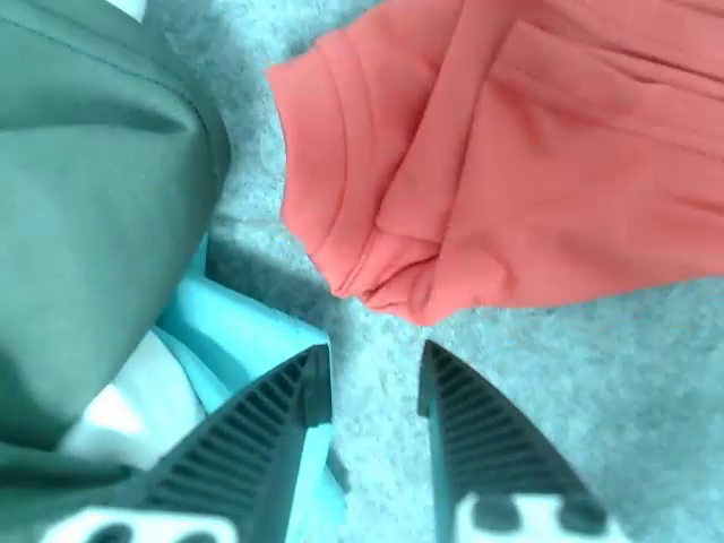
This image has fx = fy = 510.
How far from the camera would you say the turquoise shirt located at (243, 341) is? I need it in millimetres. Roughly 174mm.
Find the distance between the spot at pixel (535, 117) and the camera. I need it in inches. Approximately 6.9in.
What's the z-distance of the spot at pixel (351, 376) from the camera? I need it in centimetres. The spot at pixel (351, 376) sits about 20.3cm away.
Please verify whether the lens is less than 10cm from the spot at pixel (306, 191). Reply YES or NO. NO
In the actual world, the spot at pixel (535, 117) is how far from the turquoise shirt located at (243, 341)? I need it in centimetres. Estimated: 12.5cm.
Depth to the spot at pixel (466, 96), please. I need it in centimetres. 17.3cm from the camera.
